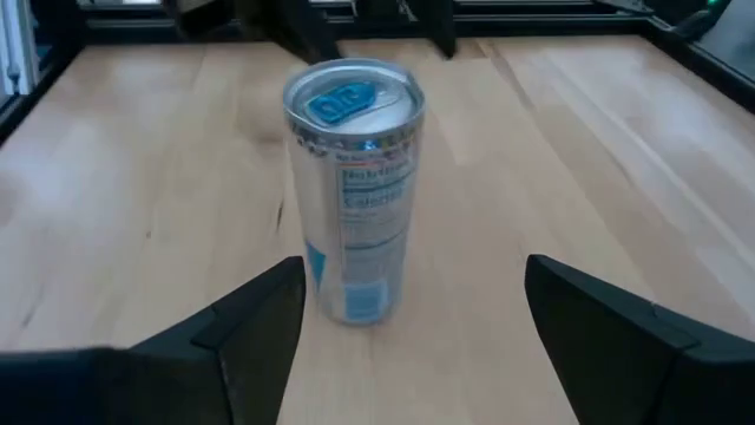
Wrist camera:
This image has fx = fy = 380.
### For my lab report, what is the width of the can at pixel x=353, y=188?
Just about 5.0 centimetres.

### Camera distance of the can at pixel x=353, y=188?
I'd estimate 14.8 centimetres.

